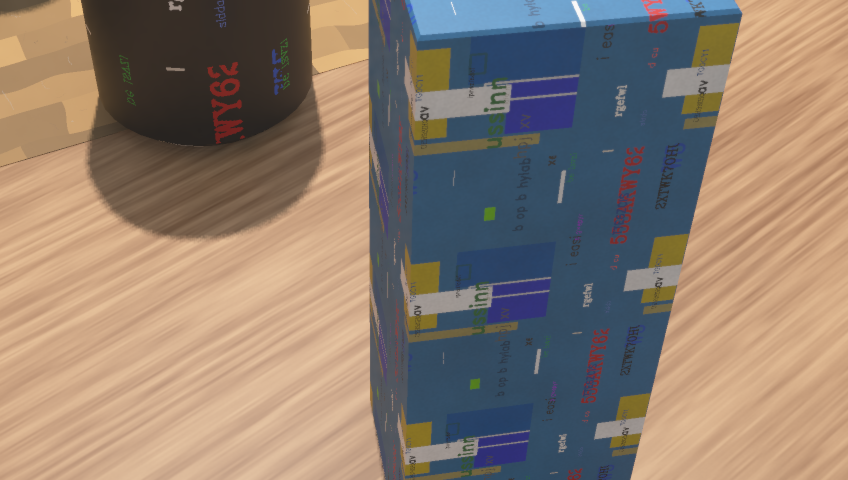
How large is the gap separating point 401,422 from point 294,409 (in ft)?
0.29

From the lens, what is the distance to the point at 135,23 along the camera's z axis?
47.2cm

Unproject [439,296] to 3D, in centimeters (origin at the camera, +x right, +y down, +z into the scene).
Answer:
(0.4, 1.3, 30.1)

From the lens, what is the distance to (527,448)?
35.1cm

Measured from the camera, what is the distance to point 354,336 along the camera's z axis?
44.8 centimetres

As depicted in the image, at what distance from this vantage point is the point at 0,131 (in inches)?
20.52

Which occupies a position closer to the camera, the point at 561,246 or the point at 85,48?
the point at 561,246

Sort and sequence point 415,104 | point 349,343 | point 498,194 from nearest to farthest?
point 415,104
point 498,194
point 349,343

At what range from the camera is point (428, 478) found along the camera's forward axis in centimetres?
35.2

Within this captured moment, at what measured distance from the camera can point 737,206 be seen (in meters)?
0.50

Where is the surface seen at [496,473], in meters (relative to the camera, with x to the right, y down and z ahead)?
(0.020, 0.065, 0.356)

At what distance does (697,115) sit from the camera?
10.84 inches

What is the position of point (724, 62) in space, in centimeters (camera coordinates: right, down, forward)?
(6.2, -3.7, 26.6)

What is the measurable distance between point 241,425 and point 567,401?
12.8 centimetres

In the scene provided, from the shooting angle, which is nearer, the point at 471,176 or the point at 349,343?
the point at 471,176

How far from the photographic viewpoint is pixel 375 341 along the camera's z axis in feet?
1.28

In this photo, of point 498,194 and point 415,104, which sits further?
point 498,194

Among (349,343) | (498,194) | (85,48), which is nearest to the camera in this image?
(498,194)

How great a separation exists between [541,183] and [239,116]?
247 mm

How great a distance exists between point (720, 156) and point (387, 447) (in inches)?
8.35

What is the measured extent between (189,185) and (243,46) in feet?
0.20

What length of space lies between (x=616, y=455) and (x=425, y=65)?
0.505 ft

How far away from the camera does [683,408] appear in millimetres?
429
